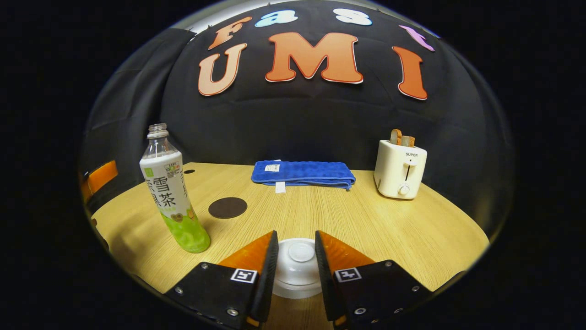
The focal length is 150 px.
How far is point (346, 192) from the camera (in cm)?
43.7
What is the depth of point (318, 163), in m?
0.63
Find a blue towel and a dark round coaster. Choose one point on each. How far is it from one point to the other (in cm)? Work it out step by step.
Blue towel: pixel (300, 173), depth ≈ 53.7 cm
Dark round coaster: pixel (229, 206), depth ≈ 33.6 cm
Offset across the image ≈ 20.7 cm
Depth offset = 53.7 - 33.6 = 20.1 cm
Distance = sqrt(offset across the image^2 + depth offset^2) = sqrt(20.7^2 + 20.1^2) = 28.9 cm
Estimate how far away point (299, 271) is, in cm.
10.7
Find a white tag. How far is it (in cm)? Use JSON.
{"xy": [271, 167], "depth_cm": 59.4}
